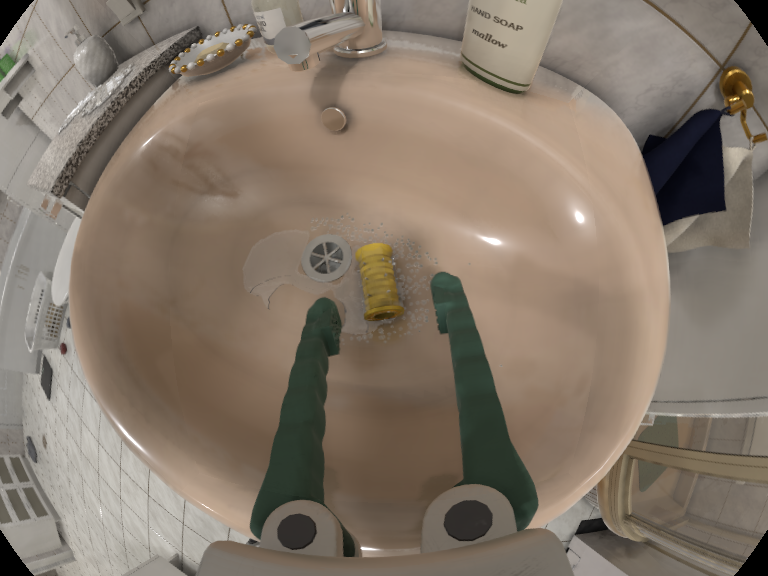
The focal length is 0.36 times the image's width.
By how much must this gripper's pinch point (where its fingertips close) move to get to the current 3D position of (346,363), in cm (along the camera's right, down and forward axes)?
(-3.3, 5.5, 5.6)

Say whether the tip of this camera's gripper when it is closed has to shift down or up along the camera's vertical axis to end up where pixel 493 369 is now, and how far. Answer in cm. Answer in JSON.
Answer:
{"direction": "down", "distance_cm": 5.6}

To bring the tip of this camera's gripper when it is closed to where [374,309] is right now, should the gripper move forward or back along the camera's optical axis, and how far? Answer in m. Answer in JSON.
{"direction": "forward", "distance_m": 0.048}

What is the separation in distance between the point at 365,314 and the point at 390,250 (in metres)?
0.065

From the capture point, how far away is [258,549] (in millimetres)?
27

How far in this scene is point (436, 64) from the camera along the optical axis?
0.187m

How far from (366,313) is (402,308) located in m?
0.031

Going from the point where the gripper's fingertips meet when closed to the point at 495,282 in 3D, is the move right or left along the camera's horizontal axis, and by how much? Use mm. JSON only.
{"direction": "right", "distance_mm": 100}

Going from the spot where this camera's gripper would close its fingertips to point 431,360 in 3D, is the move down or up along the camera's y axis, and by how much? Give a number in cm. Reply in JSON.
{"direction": "down", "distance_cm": 5.1}

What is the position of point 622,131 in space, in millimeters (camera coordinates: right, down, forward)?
(240, -157, 167)

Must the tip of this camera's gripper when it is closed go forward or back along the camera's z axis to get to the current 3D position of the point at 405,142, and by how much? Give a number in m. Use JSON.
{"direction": "forward", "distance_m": 0.045}

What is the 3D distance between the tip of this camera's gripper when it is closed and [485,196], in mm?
135

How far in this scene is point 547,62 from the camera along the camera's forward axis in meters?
0.188

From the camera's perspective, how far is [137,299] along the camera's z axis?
19.8cm

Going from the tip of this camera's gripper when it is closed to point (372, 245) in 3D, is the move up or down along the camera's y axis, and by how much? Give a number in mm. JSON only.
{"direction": "up", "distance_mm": 48}

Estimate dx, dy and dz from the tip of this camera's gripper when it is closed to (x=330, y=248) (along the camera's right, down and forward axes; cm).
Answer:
(-6.0, -5.4, 12.4)

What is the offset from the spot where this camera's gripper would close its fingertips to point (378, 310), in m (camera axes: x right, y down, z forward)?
(-0.005, 0.008, 0.047)

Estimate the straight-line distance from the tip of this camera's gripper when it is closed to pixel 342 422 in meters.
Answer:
0.094

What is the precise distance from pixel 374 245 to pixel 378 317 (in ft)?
0.211

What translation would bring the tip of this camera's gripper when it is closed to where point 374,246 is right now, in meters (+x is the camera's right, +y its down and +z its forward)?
(-0.009, -0.047, 0.067)
